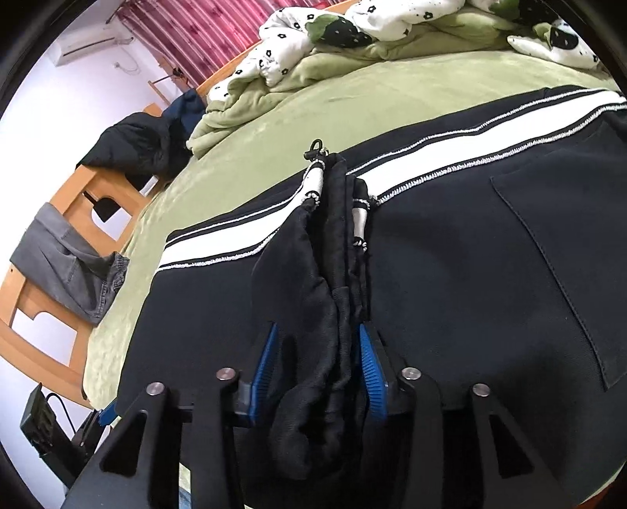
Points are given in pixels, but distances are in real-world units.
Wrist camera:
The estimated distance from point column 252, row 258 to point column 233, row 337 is 2.6 inches.
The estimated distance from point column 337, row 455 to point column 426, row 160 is 7.6 inches.
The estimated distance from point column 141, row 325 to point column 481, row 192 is 13.0 inches.
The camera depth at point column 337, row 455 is 3.1 inches.
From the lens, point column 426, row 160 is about 6.1 inches away.
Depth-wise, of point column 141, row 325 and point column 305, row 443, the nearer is point column 305, row 443.
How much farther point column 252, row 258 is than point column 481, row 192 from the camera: 2.6 inches.
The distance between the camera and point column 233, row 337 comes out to 6.1 inches.
